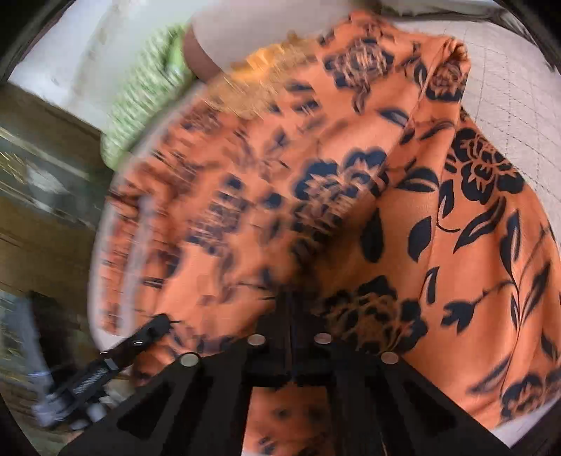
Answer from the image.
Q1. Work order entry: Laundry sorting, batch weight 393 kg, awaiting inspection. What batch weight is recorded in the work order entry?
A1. The recorded batch weight is 393 kg.

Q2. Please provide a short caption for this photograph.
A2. A dark gripper in front of an orange floral fabric.

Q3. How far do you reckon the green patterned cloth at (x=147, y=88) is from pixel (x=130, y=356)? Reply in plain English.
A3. I'd say 626 millimeters.

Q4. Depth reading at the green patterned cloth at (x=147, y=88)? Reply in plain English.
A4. Somewhere near 399 millimeters.

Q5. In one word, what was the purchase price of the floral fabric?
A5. Unknown

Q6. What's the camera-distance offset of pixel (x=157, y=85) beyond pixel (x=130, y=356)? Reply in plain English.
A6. Roughly 262 millimeters.

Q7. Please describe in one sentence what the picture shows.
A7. The picture shows an orange fabric with a dark floral pattern spread over a pale surface, with a green patterned cloth in the background and the dark parts of a gripper in the foreground.

